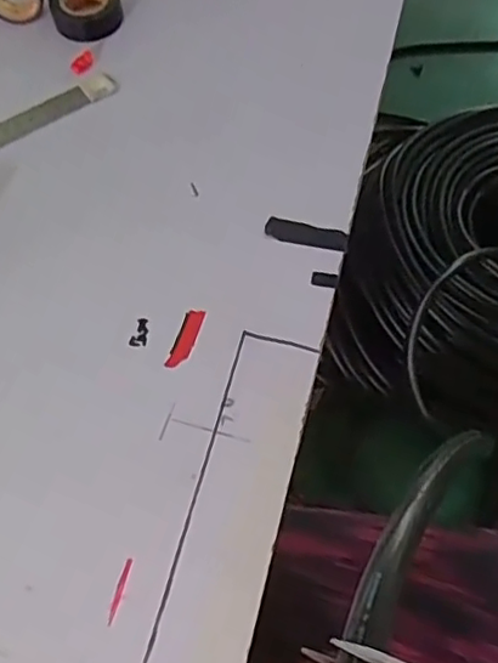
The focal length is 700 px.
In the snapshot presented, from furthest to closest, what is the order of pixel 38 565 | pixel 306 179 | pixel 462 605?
pixel 306 179
pixel 38 565
pixel 462 605

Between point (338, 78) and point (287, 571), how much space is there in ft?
1.927

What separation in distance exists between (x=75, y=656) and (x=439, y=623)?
292mm

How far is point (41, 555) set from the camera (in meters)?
0.562

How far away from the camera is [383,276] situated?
1051mm

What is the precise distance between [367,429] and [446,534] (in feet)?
2.126

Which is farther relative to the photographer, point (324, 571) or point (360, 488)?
point (360, 488)

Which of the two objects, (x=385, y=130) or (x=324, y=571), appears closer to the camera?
(x=324, y=571)

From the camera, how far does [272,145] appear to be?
2.796 feet

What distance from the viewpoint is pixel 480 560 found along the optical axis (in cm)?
42.4

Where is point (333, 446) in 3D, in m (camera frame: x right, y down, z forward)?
(0.129, 0.175, 1.081)

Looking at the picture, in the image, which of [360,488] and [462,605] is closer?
[462,605]

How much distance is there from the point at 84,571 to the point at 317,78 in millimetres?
579

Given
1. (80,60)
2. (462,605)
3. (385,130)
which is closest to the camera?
(462,605)

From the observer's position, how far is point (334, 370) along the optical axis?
109.1 centimetres

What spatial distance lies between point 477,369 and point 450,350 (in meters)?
0.050

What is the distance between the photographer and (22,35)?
53.0 cm

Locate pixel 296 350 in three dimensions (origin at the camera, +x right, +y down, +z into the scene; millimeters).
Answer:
(27, 10, 391)

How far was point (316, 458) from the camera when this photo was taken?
3.543 ft

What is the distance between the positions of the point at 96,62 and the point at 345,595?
1.292ft

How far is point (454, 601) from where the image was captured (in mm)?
400

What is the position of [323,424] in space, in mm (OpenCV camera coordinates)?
(115, 143, 1085)

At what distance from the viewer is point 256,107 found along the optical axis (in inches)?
32.35
